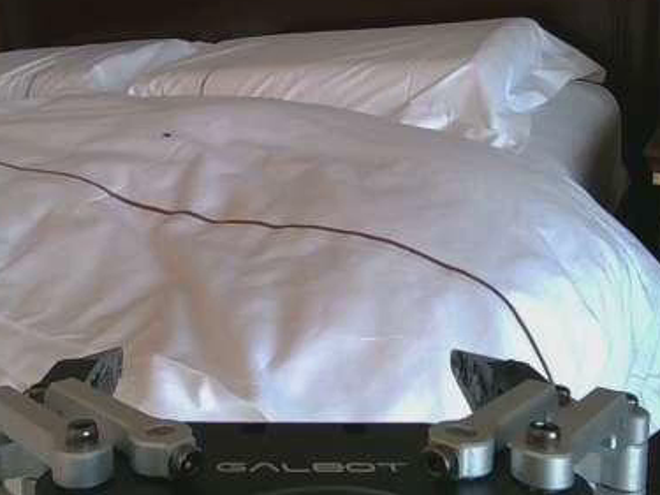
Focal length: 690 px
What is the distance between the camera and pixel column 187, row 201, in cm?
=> That's 60.6 cm.
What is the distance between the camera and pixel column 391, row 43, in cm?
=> That's 113.6 cm.
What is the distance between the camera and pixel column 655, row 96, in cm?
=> That's 120.8 cm.
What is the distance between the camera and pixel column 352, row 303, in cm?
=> That's 41.7 cm.
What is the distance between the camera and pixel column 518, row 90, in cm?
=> That's 102.0 cm.
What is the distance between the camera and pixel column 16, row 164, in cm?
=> That's 73.1 cm.
